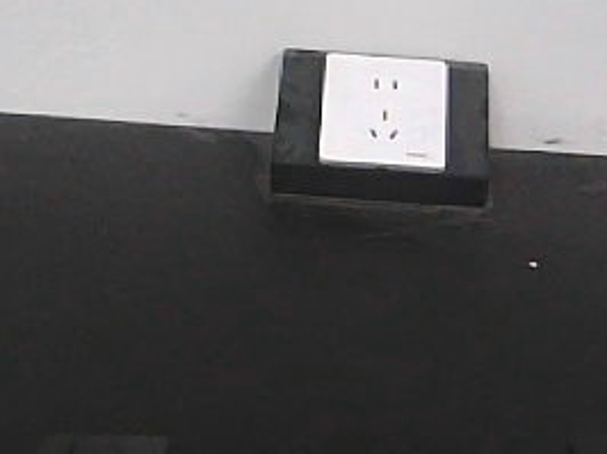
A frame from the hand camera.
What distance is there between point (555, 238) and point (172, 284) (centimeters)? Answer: 25.0 cm
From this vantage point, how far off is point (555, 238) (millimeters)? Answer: 727 mm
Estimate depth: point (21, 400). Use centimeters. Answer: 57.6 cm
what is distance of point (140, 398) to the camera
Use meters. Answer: 0.581 m
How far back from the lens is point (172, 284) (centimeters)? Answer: 66.6 cm
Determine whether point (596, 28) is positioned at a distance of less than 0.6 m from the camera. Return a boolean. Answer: false
